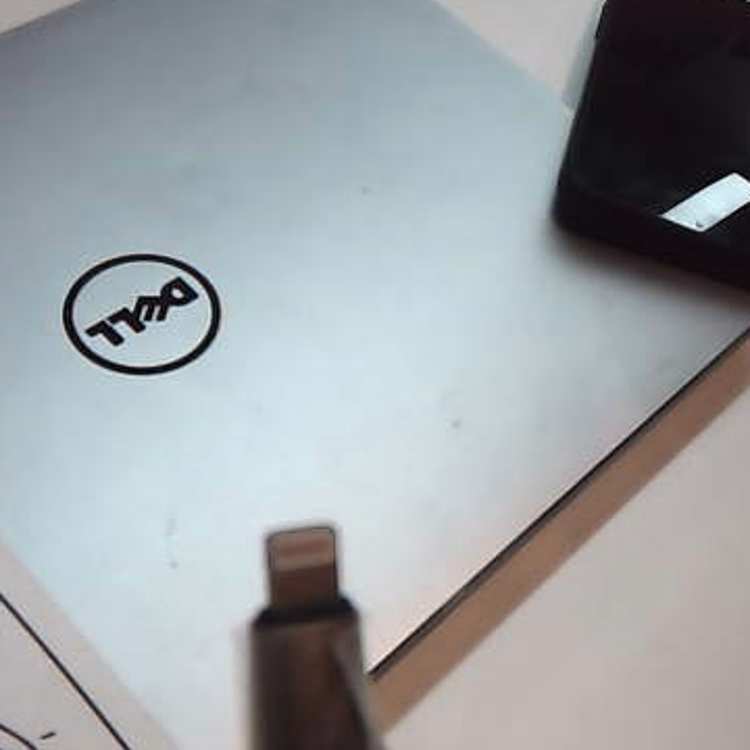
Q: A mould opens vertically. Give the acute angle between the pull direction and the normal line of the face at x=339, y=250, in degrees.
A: 1 deg
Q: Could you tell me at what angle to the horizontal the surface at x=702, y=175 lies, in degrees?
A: 9 deg
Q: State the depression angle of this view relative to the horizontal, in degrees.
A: 55 deg
